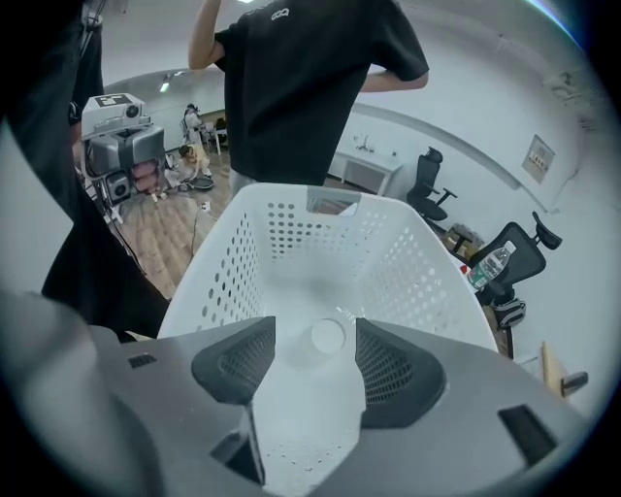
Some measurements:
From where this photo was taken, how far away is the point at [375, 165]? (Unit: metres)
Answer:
1.46 meters
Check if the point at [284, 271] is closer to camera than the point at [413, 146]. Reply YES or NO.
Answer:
YES
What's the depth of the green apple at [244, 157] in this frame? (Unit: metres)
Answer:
not found
